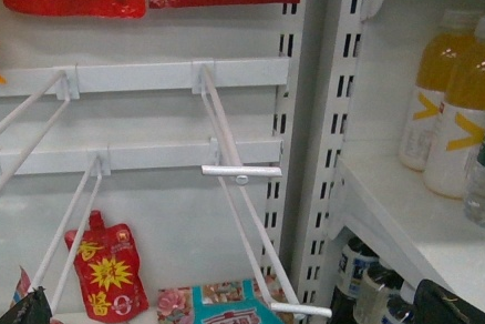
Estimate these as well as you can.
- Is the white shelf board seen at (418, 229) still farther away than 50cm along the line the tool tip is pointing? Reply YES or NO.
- NO
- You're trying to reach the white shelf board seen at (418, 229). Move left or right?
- right
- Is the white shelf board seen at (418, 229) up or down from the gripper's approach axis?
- down
